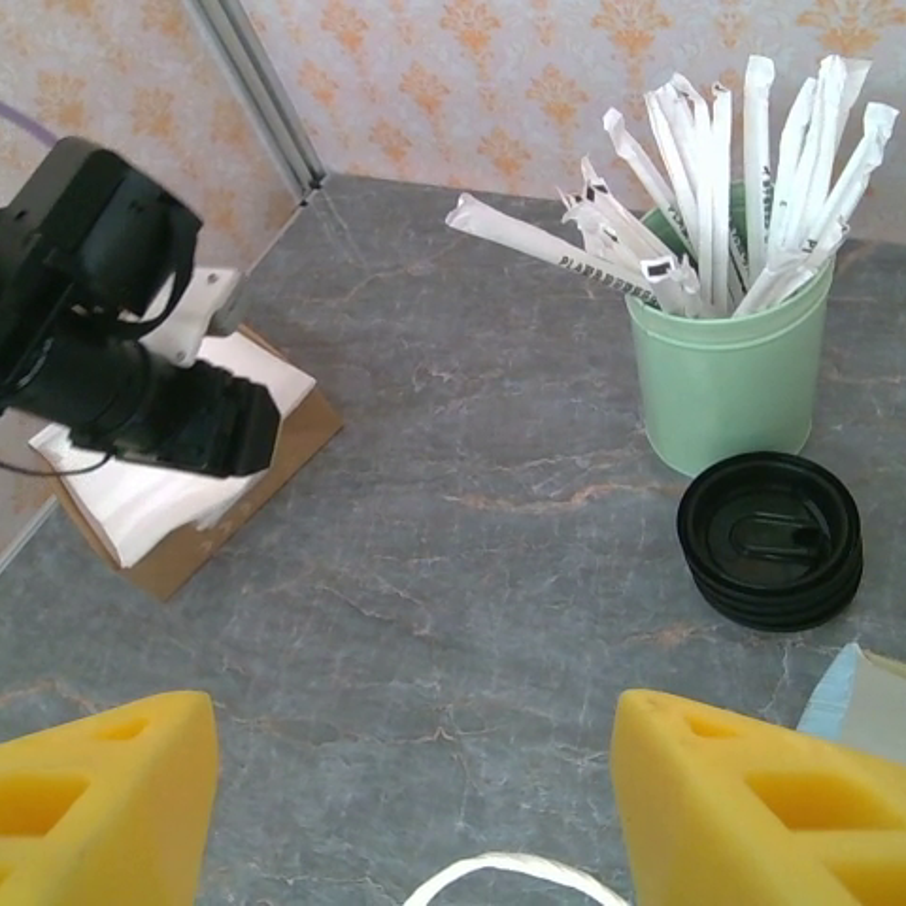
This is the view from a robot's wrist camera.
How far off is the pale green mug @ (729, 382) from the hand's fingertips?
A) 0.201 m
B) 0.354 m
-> B
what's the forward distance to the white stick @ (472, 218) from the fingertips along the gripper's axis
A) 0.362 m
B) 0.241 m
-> B
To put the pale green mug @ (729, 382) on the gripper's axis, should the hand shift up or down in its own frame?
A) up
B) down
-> B
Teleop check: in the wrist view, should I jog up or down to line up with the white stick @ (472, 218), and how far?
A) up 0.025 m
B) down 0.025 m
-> A
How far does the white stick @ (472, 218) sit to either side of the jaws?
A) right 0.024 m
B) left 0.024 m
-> A
